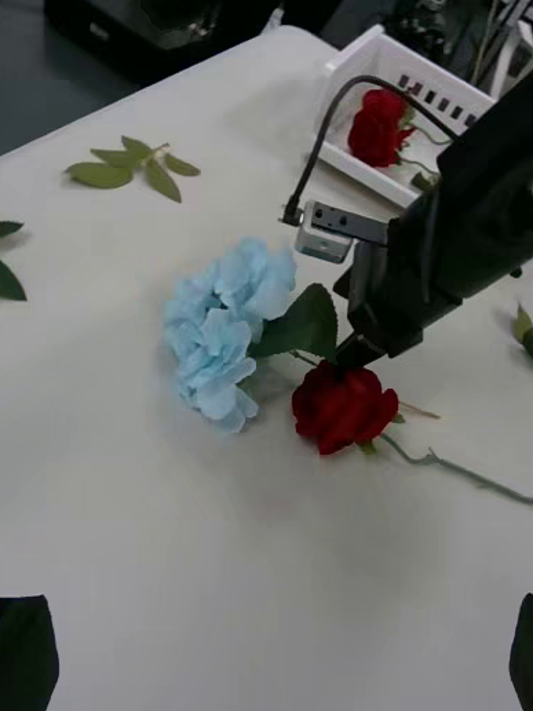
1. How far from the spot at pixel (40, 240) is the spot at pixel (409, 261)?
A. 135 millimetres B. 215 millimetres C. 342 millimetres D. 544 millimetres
C
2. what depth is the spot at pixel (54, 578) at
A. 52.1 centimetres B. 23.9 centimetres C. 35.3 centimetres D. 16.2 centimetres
C
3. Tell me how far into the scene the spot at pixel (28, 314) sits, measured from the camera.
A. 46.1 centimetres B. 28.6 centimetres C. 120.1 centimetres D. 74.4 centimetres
A
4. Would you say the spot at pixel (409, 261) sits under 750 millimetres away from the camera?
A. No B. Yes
B
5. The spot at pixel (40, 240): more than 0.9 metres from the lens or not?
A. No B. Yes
A
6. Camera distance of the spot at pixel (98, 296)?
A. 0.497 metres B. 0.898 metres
A
